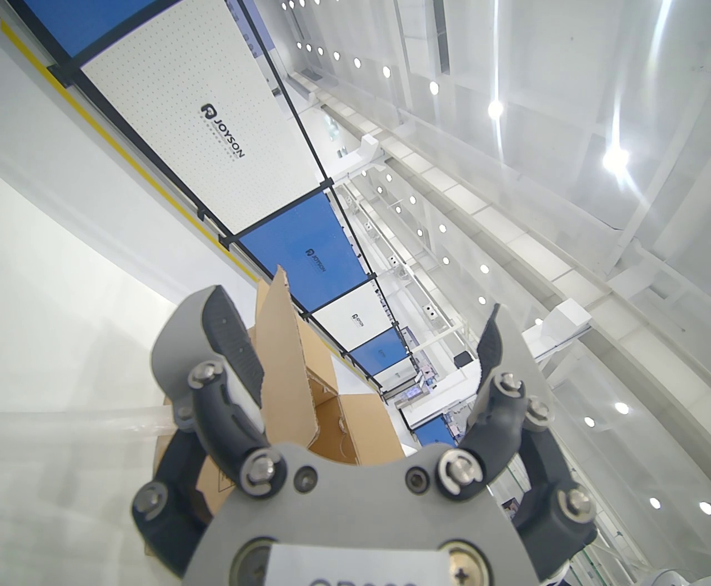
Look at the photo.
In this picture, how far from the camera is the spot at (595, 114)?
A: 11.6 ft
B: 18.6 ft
A

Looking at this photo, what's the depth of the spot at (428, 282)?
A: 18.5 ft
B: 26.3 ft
B

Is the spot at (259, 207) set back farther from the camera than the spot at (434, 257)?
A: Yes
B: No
B

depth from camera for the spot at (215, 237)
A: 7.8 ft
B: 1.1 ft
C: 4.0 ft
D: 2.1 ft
A

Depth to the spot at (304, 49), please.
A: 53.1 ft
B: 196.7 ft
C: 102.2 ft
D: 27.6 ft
D

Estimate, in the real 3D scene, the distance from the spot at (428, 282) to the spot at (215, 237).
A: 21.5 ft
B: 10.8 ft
A

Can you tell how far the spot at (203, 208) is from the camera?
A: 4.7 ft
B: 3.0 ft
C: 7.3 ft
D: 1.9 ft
C

